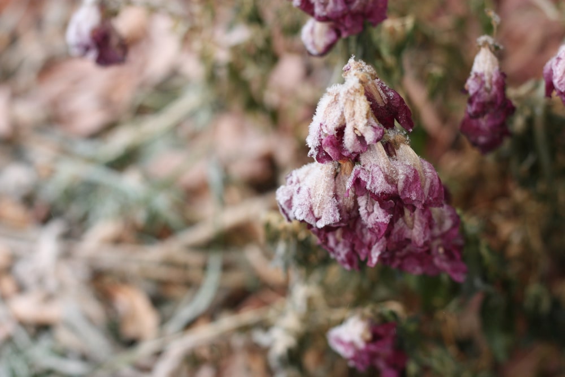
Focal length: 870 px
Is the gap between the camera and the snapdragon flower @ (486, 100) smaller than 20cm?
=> No
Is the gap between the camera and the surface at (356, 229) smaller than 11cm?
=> No
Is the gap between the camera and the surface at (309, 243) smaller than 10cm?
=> No
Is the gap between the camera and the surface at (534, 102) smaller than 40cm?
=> Yes
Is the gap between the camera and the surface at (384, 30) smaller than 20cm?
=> No
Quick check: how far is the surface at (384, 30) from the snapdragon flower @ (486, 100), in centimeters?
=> 5.0cm
